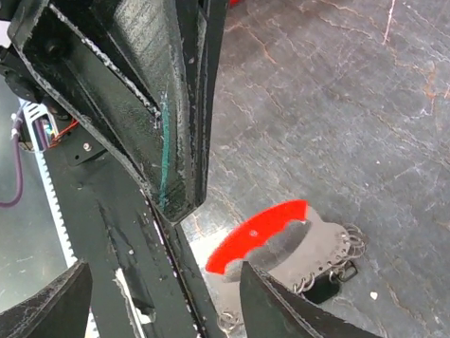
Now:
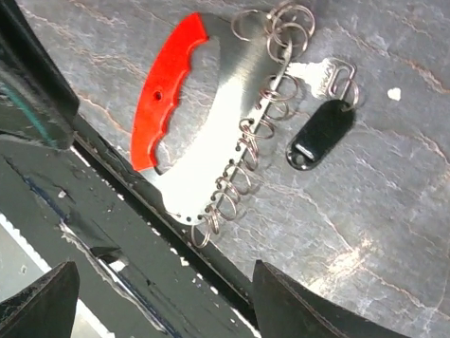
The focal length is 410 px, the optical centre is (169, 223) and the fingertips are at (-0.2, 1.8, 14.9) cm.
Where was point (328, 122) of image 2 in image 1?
[325, 286]
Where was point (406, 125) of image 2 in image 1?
[374, 315]
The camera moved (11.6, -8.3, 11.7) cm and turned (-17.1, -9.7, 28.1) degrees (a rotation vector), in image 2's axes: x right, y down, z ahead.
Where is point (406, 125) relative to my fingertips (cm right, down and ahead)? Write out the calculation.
Same point in image 1: (374, 315)
Lens distortion: small
Corrected for the turn = (374, 315) rotated by (17.1, 9.7, -28.1) degrees = (463, 60)
Disparity in y = 60 - 125 = -65 px
Pixels from centre = 60 - 223 = -163 px
Depth = (focal length * move down - pixels from centre * move ahead) / disparity = (410 * (-8.3) - (-163) * 11.7) / (-65) = (-3403 - (-1907.1)) / (-65) = -1495.9 / (-65) = 23.0 cm
Right of the camera ~ 13.5 cm
Down from the camera ~ -5.5 cm
From the fingertips = (right, down, depth) - fingertips = (13.5, -5.5, 23.0) - (-0.2, 1.8, 14.9) = (13.7, -7.3, 8.1) cm
Would the fingertips close on that exact spot? no
